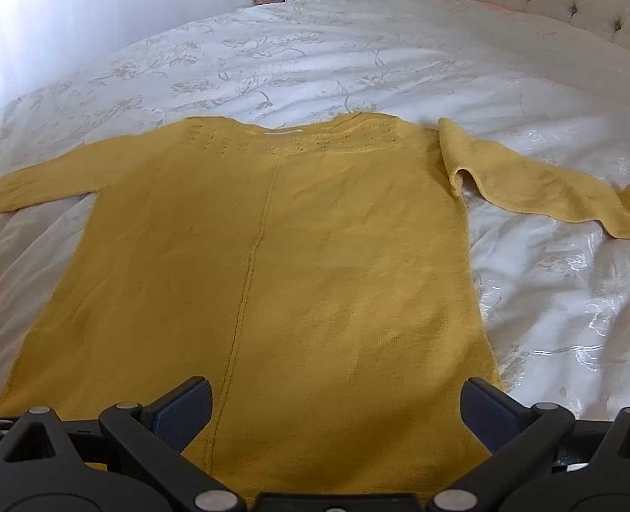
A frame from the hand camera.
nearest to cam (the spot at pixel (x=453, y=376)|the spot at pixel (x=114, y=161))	spot at pixel (x=453, y=376)
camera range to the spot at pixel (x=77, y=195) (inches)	17.3
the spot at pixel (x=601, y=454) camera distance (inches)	2.3
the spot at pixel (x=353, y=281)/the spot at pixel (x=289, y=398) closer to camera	spot at pixel (x=289, y=398)
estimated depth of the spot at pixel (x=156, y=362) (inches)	10.8
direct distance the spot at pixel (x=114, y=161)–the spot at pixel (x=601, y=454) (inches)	22.0
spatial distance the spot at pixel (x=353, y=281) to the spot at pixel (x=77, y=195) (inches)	14.2
